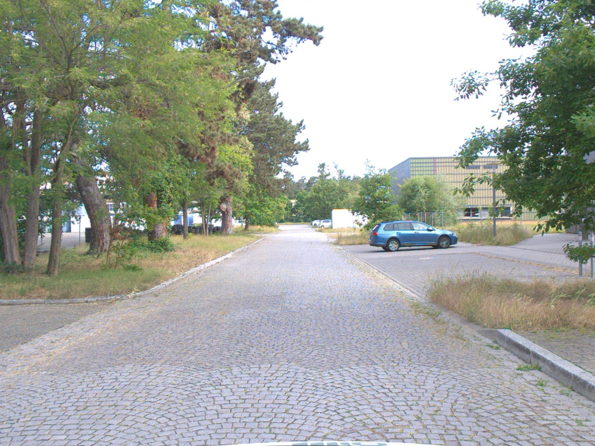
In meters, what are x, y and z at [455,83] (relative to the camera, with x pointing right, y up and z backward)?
(2.73, 2.29, -10.29)

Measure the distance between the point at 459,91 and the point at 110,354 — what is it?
692cm

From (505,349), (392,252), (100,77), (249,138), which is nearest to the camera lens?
(505,349)

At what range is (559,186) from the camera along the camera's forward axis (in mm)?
9701

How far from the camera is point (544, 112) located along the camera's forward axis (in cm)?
968

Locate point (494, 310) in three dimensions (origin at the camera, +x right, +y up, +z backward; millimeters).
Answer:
(2882, -1220, -8729)

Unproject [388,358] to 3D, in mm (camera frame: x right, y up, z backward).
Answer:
(1020, -1449, -6726)

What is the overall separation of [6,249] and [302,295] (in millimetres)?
8444

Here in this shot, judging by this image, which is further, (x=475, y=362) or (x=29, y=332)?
(x=29, y=332)

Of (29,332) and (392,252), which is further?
(392,252)

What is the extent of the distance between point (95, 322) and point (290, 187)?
161 ft

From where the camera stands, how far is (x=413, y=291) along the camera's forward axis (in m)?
14.2

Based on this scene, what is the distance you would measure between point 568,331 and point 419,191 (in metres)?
71.0

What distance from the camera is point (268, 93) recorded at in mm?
52630

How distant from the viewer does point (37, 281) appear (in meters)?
14.7

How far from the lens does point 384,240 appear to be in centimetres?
3037

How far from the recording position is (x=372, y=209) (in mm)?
41283

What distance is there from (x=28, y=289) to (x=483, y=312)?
9.32 meters

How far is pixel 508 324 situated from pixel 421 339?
124 centimetres

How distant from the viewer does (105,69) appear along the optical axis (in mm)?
11251

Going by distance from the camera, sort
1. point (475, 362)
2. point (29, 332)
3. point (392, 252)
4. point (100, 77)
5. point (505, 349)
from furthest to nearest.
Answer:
1. point (392, 252)
2. point (100, 77)
3. point (29, 332)
4. point (505, 349)
5. point (475, 362)

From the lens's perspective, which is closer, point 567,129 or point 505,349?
point 505,349

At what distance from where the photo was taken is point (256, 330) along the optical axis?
27.9 ft
